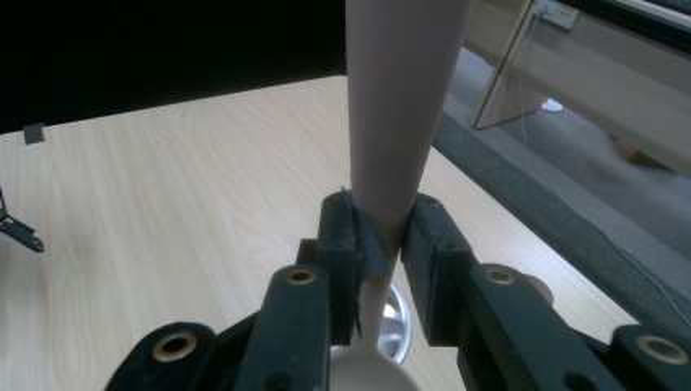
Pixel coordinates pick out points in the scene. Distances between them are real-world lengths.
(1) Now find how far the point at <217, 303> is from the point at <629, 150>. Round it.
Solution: Approximately 232 cm.
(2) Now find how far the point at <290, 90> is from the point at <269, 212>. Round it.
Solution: Approximately 31 cm.
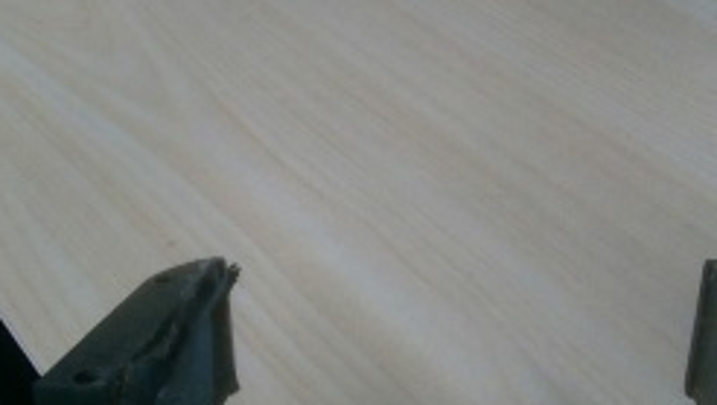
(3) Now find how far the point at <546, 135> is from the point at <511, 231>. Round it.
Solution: Approximately 3 cm.
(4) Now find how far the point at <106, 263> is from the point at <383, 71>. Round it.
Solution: Approximately 9 cm.
